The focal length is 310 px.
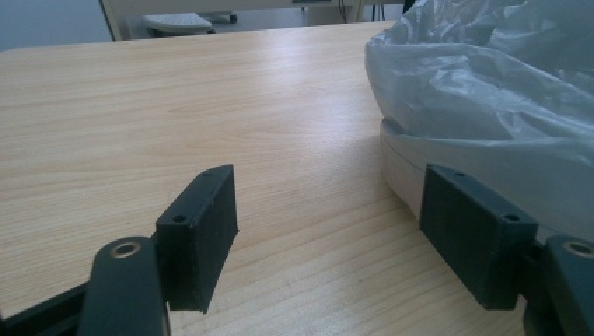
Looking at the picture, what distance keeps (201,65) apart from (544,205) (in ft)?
1.105

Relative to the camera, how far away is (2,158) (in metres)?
0.215

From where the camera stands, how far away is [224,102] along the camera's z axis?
0.289m

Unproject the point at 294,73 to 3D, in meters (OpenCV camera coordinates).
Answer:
(-0.003, -0.108, 0.346)

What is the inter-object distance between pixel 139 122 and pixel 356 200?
0.626 feet

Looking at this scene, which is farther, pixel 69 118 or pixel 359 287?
pixel 69 118

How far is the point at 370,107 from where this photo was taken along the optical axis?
0.994 ft

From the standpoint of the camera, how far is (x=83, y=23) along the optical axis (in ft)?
3.641

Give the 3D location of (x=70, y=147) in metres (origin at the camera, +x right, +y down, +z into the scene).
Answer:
(-0.171, -0.016, 0.227)

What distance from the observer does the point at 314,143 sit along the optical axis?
25.3 centimetres

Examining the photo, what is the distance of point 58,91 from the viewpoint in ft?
0.927

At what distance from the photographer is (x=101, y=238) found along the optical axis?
17.2 cm

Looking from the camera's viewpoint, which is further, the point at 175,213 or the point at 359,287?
the point at 359,287

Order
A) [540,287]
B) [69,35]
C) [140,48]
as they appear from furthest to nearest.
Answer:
[69,35], [140,48], [540,287]

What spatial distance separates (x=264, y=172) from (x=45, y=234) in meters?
0.134

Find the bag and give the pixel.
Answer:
[491,77]

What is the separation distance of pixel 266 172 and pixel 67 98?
0.207 meters

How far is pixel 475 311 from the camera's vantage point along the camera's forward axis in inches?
6.21
